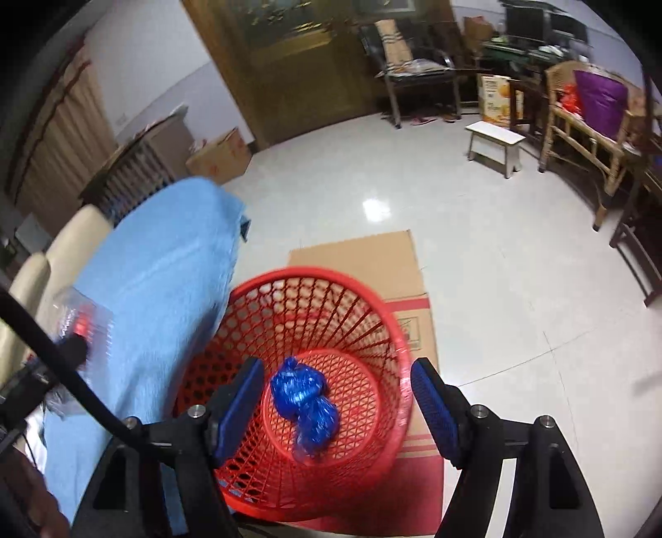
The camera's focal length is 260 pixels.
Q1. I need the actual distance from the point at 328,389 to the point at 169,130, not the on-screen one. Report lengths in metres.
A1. About 2.468 metres

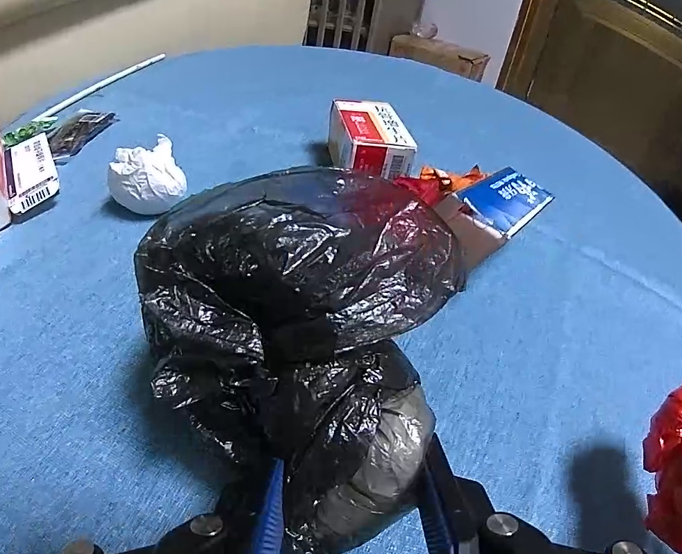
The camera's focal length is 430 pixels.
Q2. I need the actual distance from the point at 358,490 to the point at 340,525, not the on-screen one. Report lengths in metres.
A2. About 0.012 metres

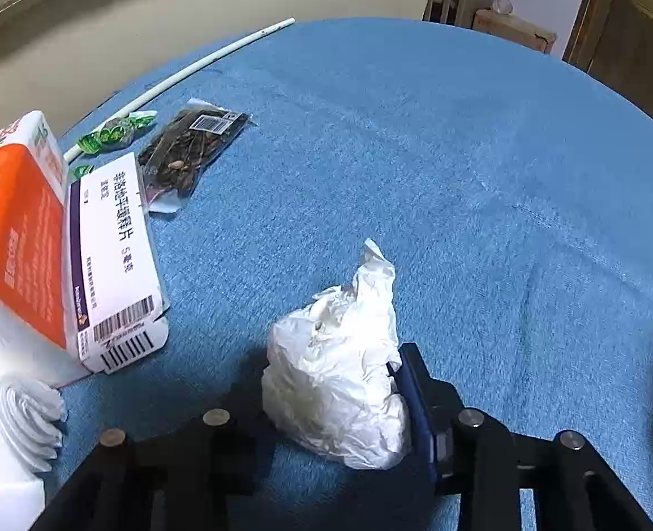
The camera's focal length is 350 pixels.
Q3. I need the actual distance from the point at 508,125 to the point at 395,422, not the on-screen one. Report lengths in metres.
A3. About 0.252 metres

